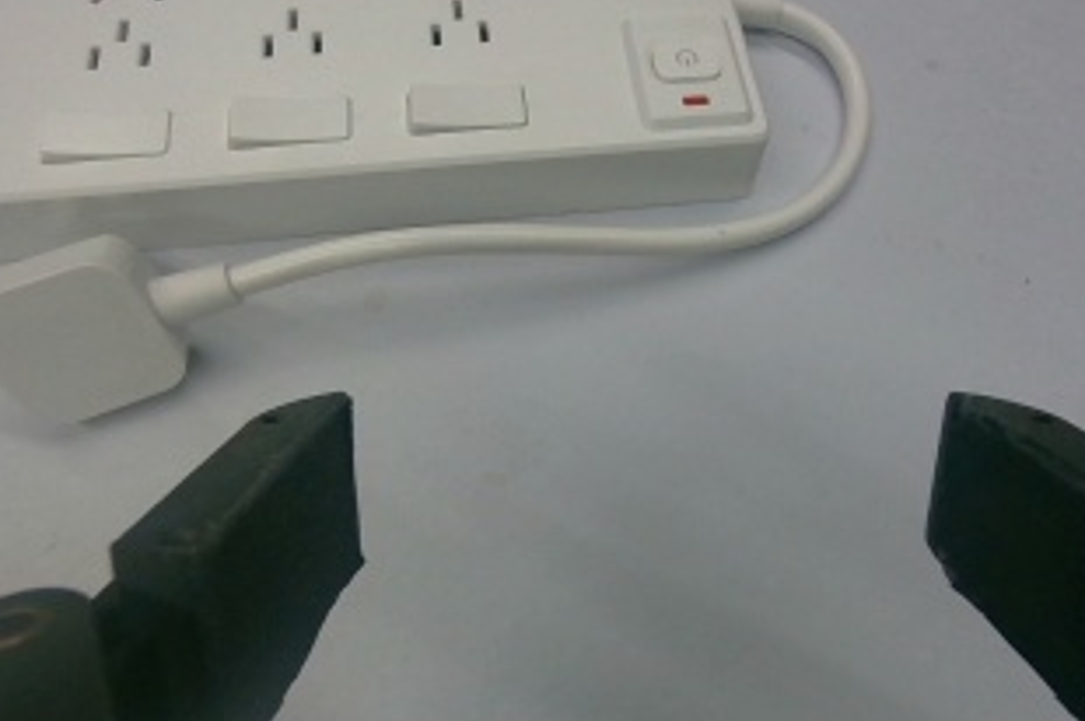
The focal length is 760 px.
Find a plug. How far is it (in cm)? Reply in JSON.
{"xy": [64, 334], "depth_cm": 16.3}
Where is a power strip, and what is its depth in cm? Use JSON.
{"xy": [162, 106], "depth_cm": 19.1}
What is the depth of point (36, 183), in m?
0.181
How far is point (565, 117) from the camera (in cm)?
19.4
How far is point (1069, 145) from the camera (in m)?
0.227
